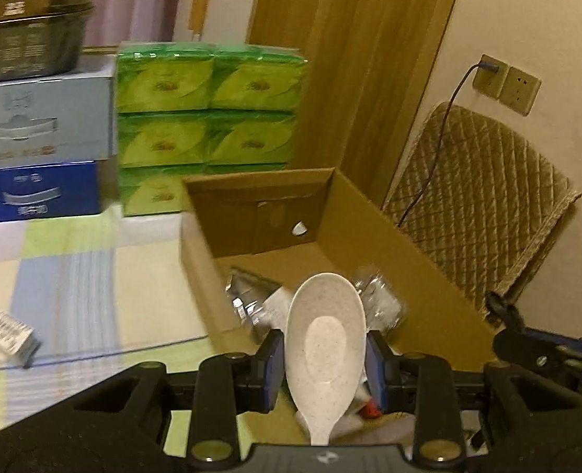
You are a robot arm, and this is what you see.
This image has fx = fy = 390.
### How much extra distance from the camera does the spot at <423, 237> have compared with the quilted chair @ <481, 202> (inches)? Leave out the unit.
5.8

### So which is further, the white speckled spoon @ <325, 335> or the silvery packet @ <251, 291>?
silvery packet

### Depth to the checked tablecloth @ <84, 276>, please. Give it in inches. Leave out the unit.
18.2

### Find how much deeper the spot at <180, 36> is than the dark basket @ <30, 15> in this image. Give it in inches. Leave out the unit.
31.9

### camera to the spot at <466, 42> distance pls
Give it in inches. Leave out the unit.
31.8

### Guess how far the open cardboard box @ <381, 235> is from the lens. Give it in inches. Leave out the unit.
18.1

